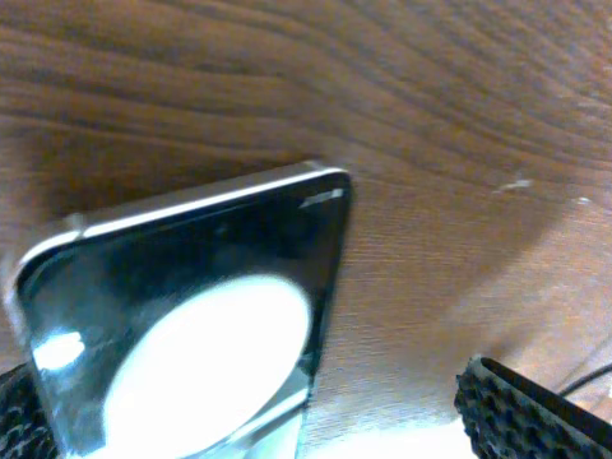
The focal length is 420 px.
Prompt: If I wanted my jaws lined up with the phone near (167, 291), how far would I slide sideways (cm)? No need to be exact.
Response: left: 2cm

Prompt: What's the distance to the phone near (167, 291) from the camera position (cm)? No need to be exact.
Response: ~8cm

